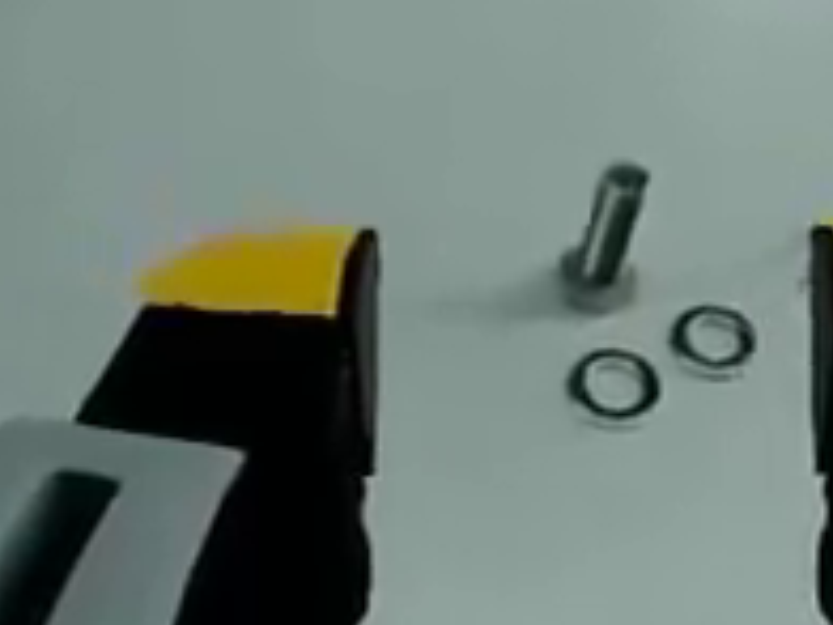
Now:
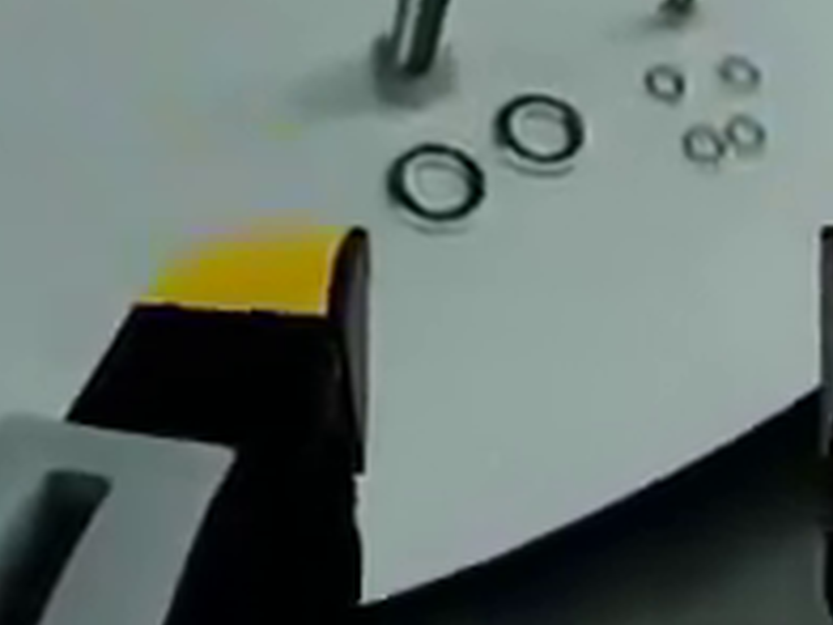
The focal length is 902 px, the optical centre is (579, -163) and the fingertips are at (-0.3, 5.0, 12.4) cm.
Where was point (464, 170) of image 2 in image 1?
[640, 373]
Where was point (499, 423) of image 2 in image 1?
[652, 598]
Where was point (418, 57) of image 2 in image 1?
[604, 269]
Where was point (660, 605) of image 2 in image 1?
out of view
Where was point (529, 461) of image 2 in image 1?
out of view
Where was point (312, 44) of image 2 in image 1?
[501, 252]
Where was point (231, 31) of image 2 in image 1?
[424, 236]
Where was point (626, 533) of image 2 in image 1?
out of view
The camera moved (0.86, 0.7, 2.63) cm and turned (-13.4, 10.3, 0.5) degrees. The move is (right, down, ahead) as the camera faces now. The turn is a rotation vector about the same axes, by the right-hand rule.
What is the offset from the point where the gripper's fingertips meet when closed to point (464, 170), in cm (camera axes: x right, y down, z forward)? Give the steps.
Same point in image 1: (640, 373)
Lens distortion: too large to triangulate
Estimated depth ~ 31.1 cm
Right of the camera ~ -4.2 cm
Down from the camera ~ 12.1 cm
Offset = (right, down, depth) - fingertips = (-4.2, 12.1, 31.1) - (-0.3, 5.0, 12.4) = (-3.9, 7.1, 18.7) cm
Between the fingers? no
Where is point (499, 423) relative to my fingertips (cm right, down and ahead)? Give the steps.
Same point in image 1: (652, 598)
Lens distortion: too large to triangulate
Estimated depth ~ 23.6 cm
Right of the camera ~ -2.5 cm
Down from the camera ~ 18.1 cm
Offset = (right, down, depth) - fingertips = (-2.5, 18.1, 23.6) - (-0.3, 5.0, 12.4) = (-2.2, 13.1, 11.2) cm
Between the fingers? no
